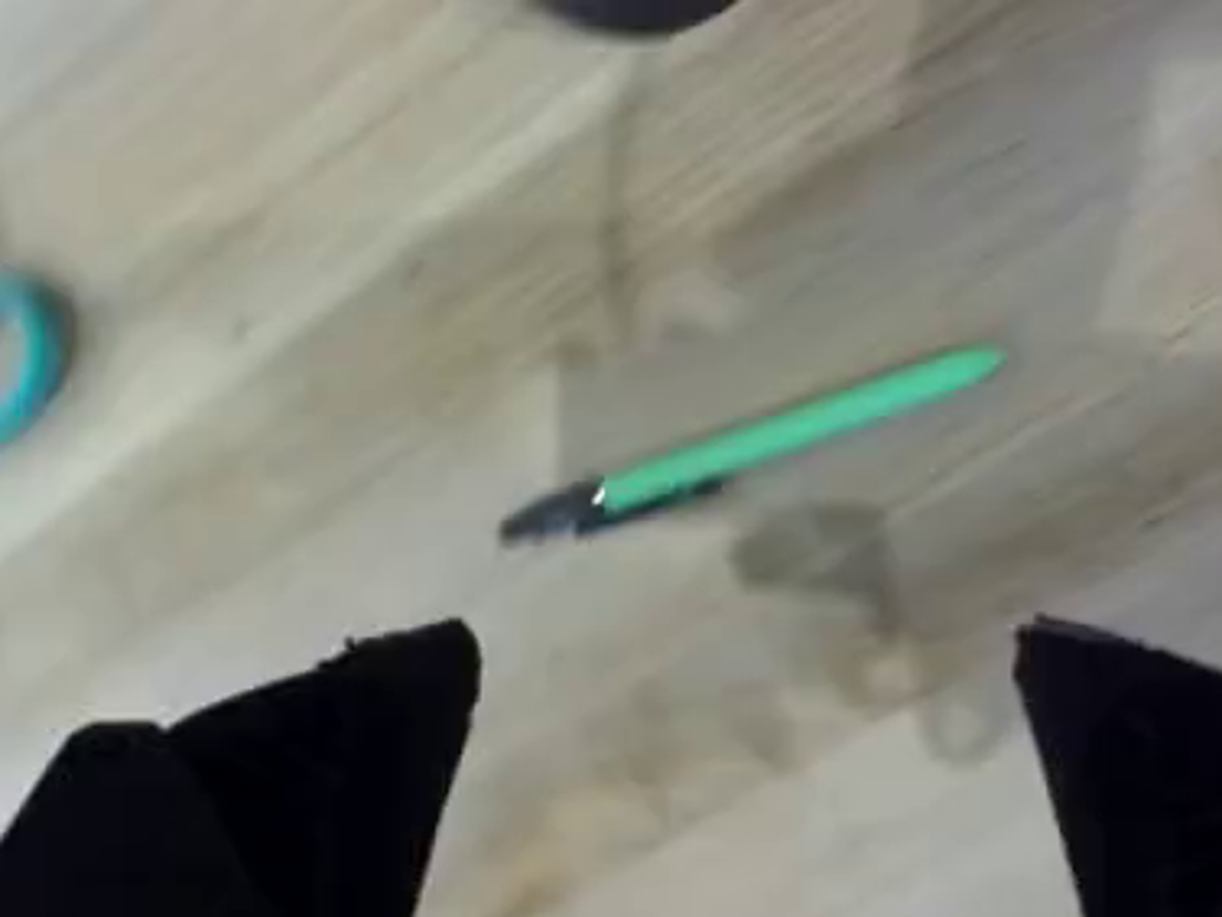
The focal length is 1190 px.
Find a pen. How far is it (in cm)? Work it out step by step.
Pixel: (771, 440)
Opposite edges: (502, 538), (1006, 356)
Size in pixels = √((1006 − 502)² + (538 − 356)²) = 536 px
Real size ≈ 14.9 cm
Depth = focal length × real size / size in pixels = 1190 × 14.9 / 536 = 33.1 cm
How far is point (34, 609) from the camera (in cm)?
37.1
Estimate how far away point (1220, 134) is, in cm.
29.9
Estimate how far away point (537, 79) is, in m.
0.316
